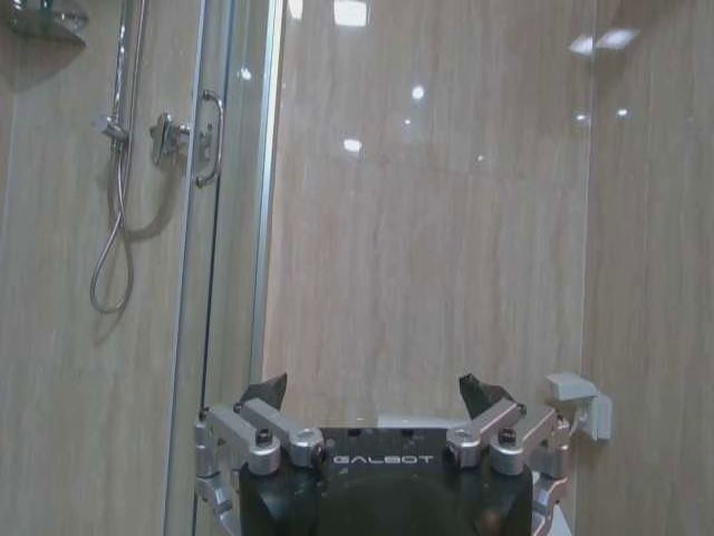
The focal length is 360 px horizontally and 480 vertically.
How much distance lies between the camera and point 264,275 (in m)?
1.178

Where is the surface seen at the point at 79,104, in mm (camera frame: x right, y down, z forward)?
(-903, -413, 1185)

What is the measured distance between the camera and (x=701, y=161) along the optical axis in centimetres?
82.9

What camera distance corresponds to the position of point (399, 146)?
1209 millimetres

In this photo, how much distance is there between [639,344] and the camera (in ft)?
3.155

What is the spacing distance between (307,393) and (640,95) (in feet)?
3.927

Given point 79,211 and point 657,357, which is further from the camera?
point 79,211

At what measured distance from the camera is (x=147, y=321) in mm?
1163

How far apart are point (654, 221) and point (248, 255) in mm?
1149

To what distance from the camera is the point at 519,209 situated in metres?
1.211

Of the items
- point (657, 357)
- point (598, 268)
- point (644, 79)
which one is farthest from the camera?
point (598, 268)

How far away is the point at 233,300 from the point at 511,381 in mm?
917

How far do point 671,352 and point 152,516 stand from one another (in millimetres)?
1477

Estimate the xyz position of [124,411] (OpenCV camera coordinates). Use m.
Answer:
(-0.736, 0.333, 1.151)

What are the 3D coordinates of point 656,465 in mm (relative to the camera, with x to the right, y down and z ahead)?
(753, 361, 885)

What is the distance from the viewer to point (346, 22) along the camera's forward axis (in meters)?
1.221

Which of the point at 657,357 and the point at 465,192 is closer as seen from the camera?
the point at 657,357

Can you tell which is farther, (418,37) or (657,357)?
(418,37)

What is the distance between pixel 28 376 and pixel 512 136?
167.7 centimetres

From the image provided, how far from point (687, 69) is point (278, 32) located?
45.04 inches

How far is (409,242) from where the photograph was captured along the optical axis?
1.203 m

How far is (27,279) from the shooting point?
1161mm

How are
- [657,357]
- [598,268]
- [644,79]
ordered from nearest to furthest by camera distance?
[657,357], [644,79], [598,268]
